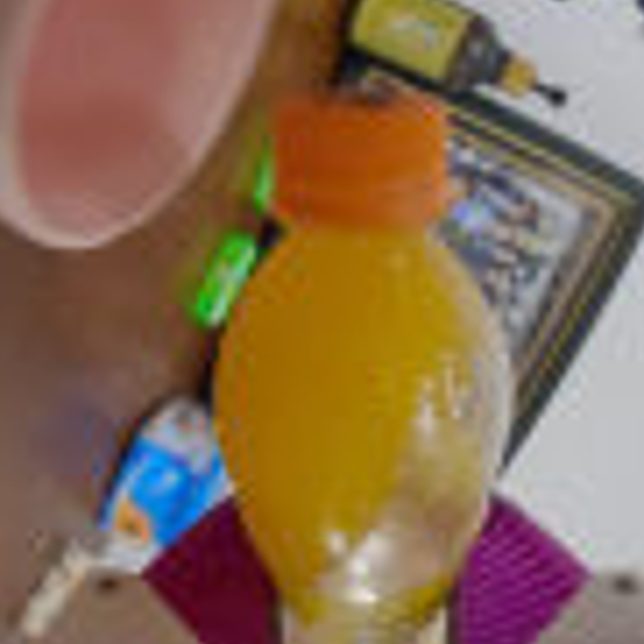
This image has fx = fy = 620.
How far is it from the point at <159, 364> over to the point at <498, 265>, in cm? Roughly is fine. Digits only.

36

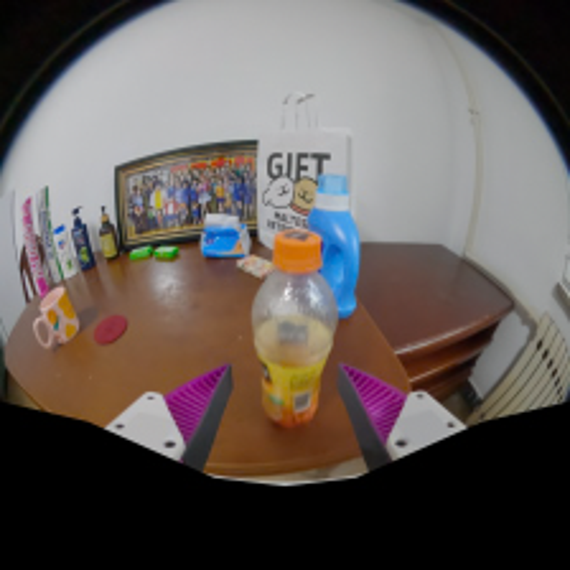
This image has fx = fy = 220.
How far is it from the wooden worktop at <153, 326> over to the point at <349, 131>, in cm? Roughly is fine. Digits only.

56

